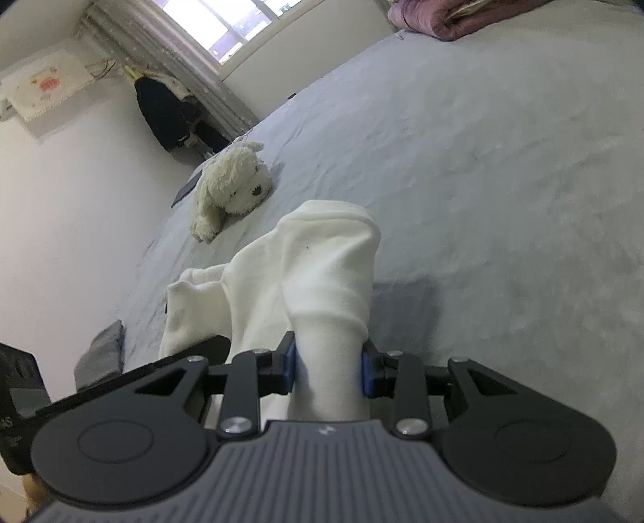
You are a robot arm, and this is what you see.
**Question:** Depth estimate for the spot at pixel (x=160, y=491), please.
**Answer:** 1.3 in

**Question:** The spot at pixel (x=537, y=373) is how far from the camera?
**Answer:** 4.9 in

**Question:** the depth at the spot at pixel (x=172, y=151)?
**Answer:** 83.7 in

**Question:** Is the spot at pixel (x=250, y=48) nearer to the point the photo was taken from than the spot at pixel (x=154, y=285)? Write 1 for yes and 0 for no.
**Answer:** 0

